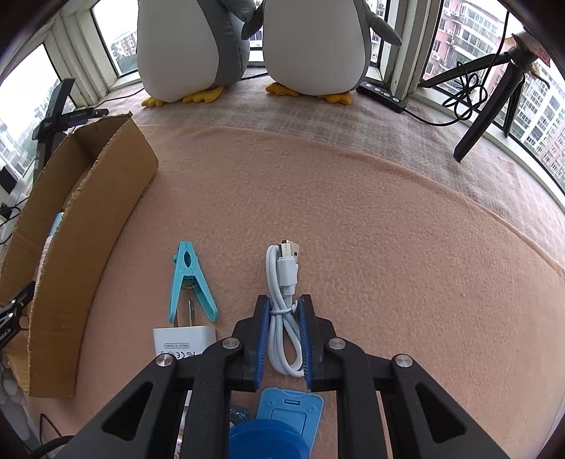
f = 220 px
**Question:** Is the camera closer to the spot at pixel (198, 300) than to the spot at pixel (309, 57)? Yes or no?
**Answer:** Yes

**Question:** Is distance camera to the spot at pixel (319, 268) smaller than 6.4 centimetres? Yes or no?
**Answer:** No

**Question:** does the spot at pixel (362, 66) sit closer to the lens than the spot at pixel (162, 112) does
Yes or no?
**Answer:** Yes

